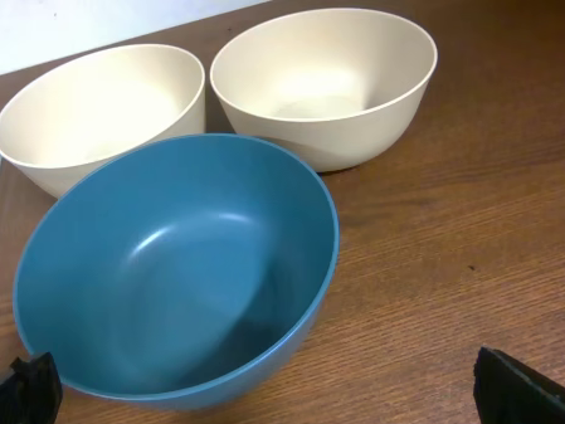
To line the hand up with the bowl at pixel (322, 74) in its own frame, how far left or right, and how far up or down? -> Right by 2.4 in, up by 1.6 in.
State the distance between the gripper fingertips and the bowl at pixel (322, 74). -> 13.6 in.
